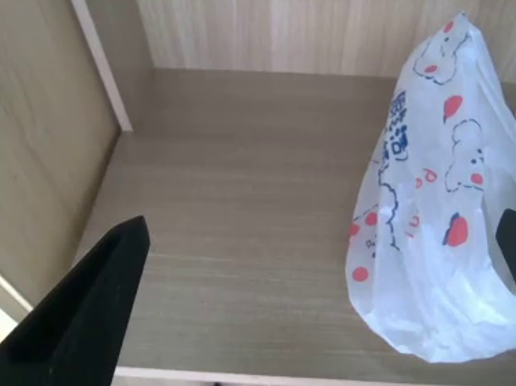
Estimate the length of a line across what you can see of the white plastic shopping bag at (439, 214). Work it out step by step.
True span ≈ 27.3 cm
Edge pixels: (389, 113), (507, 349)
Span in pixels = sqrt((507 - 389)^2 + (349 - 113)^2) = 264 px
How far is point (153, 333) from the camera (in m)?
0.462
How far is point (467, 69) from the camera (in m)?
0.445
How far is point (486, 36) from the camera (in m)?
0.624
